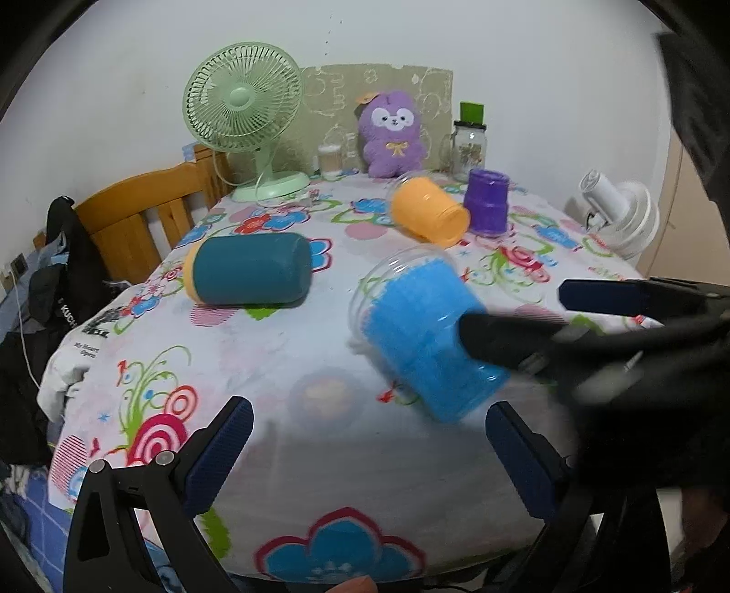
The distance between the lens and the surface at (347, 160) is 24.1 inches.
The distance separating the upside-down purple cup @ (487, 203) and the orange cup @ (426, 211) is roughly 3.6 inches.
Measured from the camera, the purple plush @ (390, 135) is 19.6 inches away.
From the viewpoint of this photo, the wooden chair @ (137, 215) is 22.0 inches away.
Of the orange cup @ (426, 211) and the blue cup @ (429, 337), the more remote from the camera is the orange cup.
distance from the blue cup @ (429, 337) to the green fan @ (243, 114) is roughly 18.6 inches
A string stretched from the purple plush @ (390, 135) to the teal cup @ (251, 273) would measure 18.7 inches.
